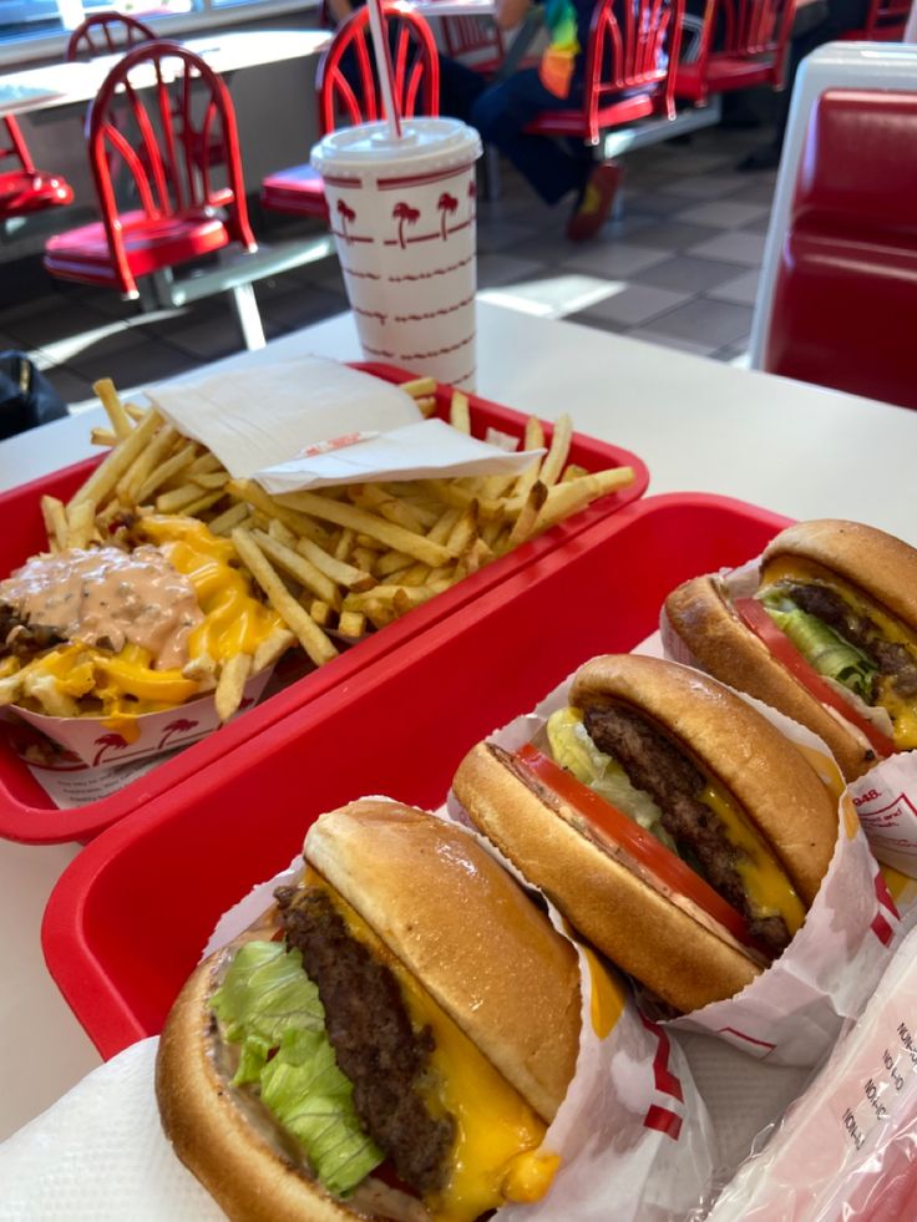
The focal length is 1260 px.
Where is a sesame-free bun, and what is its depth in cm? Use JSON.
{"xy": [440, 953], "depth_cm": 30.7}
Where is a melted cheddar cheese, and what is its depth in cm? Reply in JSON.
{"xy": [469, 1101], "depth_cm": 30.4}
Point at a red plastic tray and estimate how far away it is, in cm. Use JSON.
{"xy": [361, 754], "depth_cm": 43.2}
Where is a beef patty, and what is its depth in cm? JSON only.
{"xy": [370, 1037], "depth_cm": 30.9}
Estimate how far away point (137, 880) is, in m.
0.379
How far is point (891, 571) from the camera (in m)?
0.403
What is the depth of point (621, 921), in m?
0.332
